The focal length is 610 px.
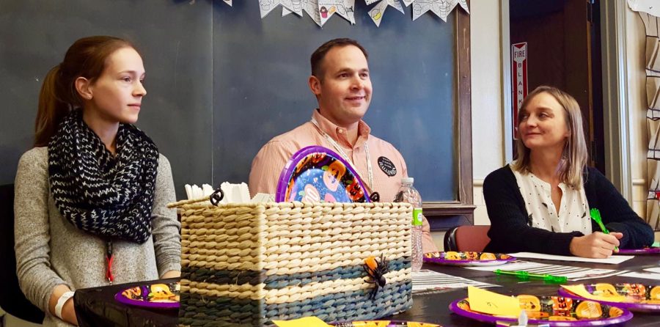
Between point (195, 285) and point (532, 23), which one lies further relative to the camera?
point (532, 23)

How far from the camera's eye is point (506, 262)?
61.2 inches

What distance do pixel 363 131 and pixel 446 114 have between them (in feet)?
3.32

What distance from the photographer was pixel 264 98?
2.59 m

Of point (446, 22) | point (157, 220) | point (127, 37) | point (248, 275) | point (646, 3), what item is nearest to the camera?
point (248, 275)

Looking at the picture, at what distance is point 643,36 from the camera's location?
435 centimetres

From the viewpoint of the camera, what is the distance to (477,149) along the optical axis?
346 centimetres

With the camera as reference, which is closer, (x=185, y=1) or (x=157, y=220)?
(x=157, y=220)

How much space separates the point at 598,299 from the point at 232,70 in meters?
1.86

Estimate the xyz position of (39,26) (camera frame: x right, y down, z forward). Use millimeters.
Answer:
(-993, -468, 2086)

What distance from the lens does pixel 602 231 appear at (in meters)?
2.17

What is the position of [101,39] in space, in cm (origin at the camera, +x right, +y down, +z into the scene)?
(-68, -37, 181)

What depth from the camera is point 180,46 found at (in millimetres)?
2371

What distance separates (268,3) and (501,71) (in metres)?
1.59

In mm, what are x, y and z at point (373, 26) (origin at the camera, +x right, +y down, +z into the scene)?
(215, -673, 2996)

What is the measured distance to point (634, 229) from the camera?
2041mm

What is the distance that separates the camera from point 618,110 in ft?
13.8

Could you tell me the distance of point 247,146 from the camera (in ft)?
8.32

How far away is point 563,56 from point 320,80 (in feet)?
9.38

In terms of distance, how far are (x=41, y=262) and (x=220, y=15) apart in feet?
4.12

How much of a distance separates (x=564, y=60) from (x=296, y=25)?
2.63 m

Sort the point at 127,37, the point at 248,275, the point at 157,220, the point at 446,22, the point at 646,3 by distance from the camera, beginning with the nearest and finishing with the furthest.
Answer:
the point at 248,275 < the point at 157,220 < the point at 127,37 < the point at 446,22 < the point at 646,3

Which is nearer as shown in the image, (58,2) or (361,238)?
(361,238)
